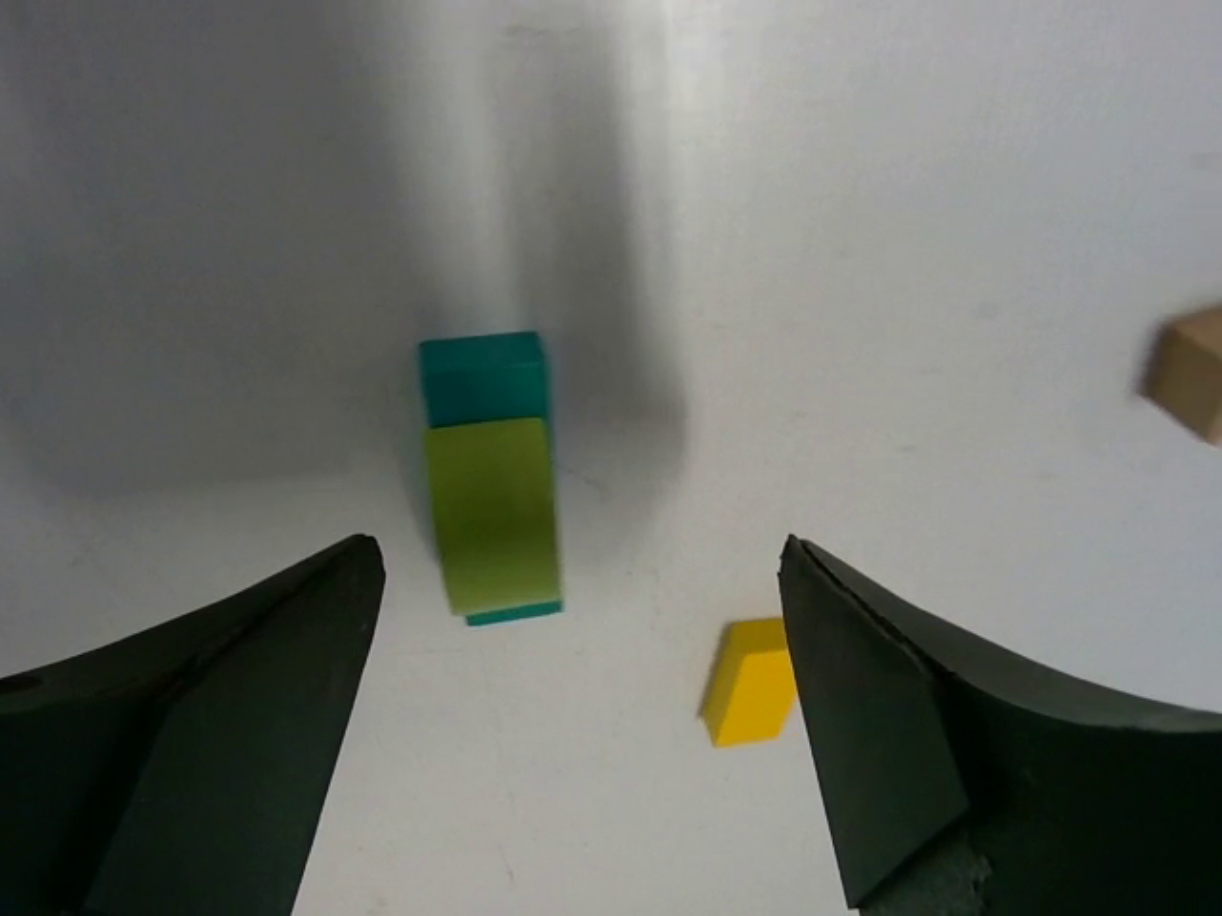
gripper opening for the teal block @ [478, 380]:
2.4 centimeters
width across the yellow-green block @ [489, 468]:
2.4 centimeters
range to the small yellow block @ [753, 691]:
23.7 centimeters
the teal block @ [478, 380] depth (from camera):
14.5 centimeters
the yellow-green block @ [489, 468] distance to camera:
14.8 centimeters
